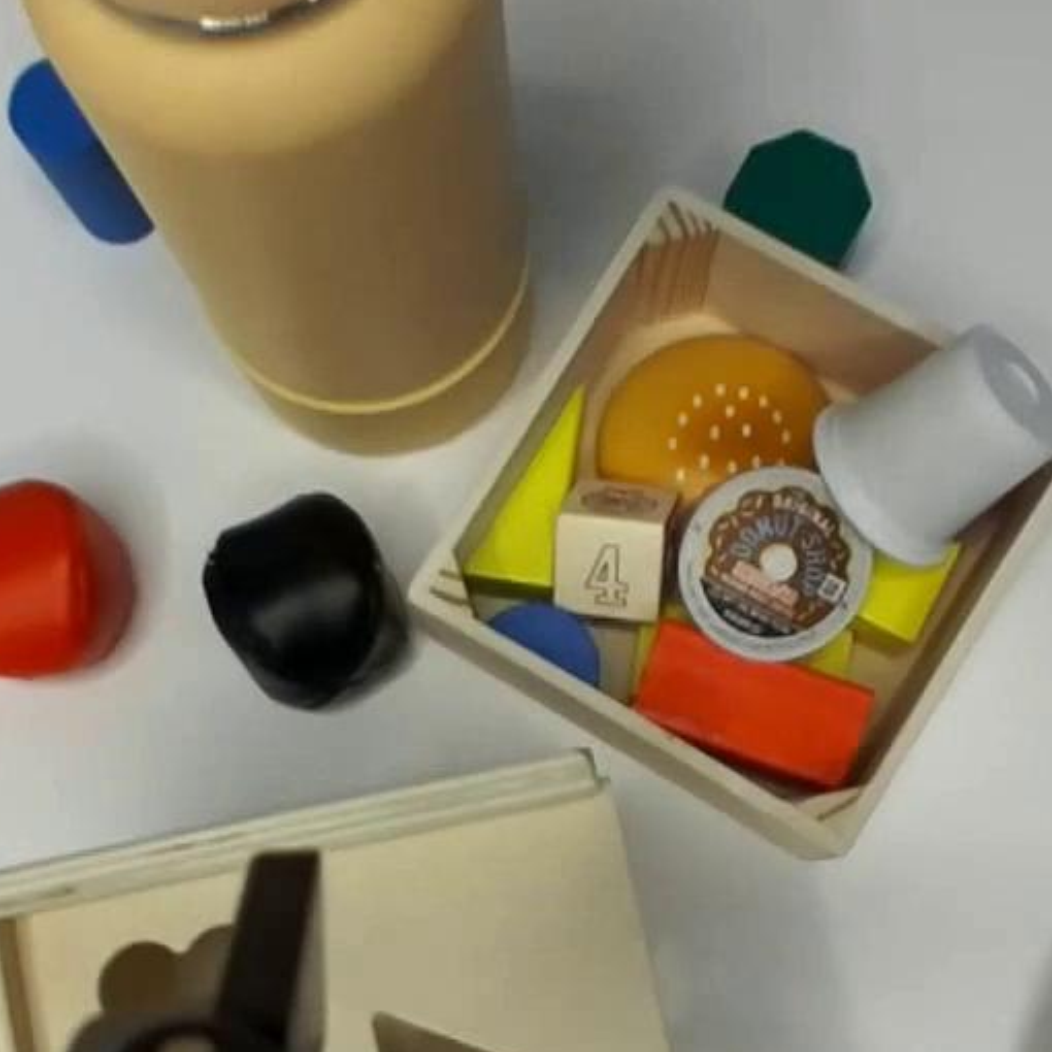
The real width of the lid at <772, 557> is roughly 4.6 cm.
